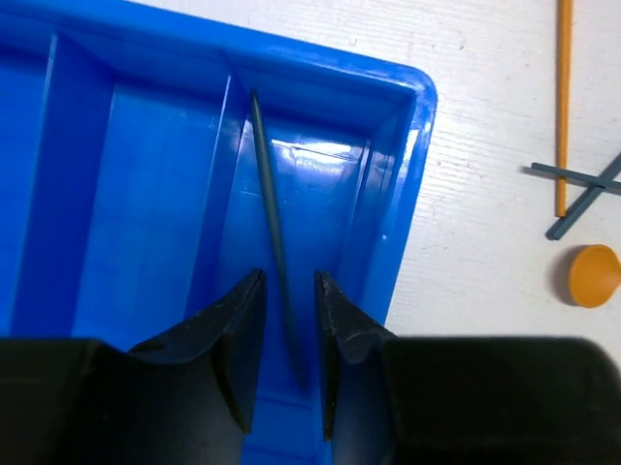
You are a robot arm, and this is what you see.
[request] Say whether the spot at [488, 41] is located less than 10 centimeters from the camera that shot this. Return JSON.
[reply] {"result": false}
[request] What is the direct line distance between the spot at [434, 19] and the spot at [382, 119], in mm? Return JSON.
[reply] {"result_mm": 86}
